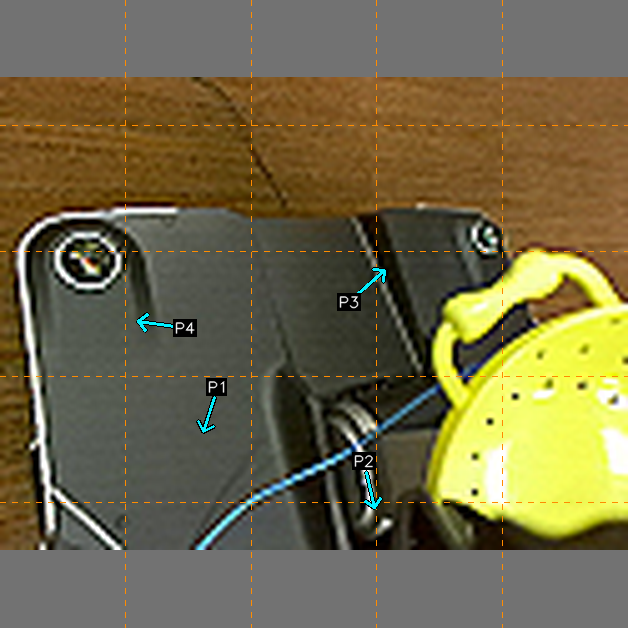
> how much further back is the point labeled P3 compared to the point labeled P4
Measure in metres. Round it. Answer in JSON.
{"estimate_m": 0.18}
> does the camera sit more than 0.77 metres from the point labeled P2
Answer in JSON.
{"estimate": false}
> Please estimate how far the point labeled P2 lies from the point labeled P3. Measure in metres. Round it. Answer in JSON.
{"estimate_m": 0.33}
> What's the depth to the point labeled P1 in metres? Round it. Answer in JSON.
{"estimate_m": 0.43}
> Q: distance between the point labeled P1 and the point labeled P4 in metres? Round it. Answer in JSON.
{"estimate_m": 0.12}
